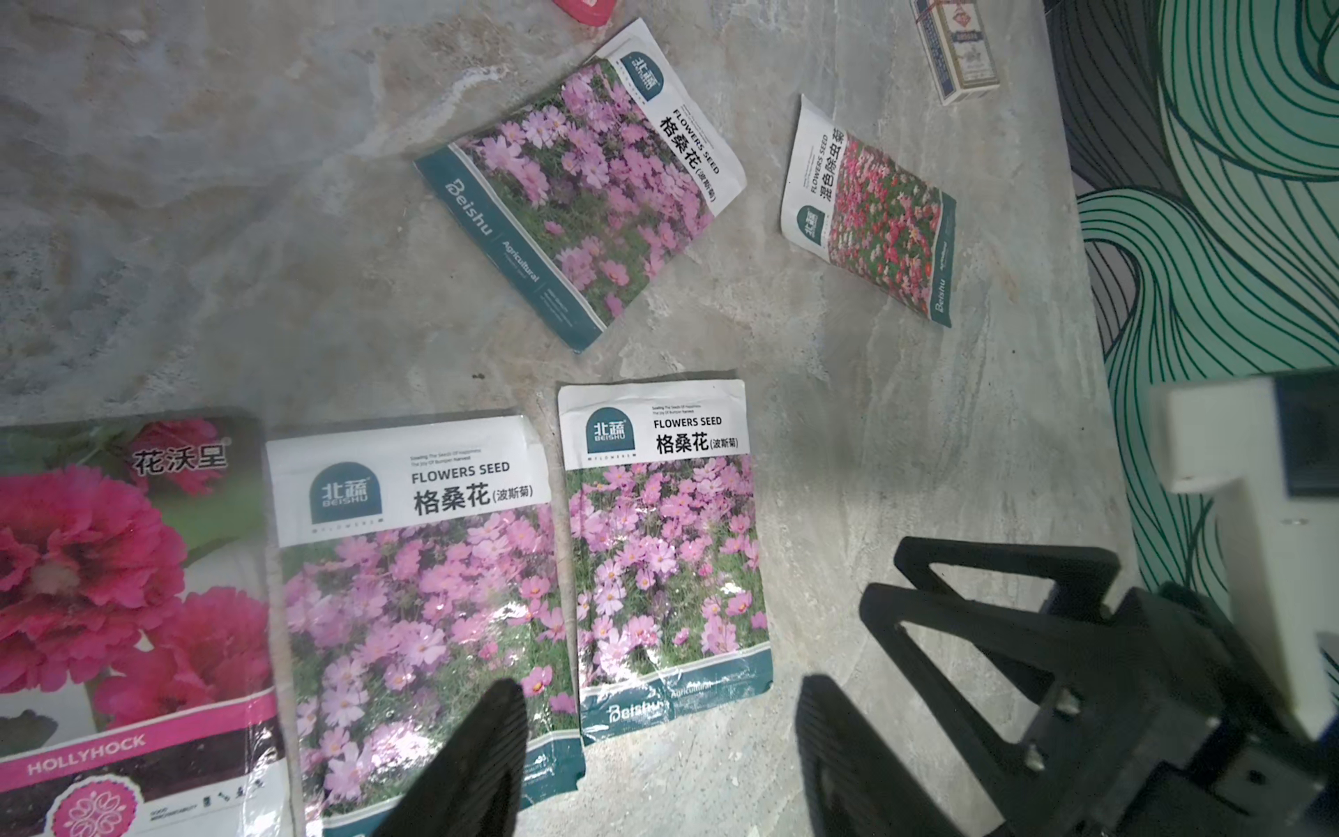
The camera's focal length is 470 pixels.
The packet at (671,612) is roughly 109 mm across.
From the viewpoint of this photo, the packet at (671,612) is 260 mm away.
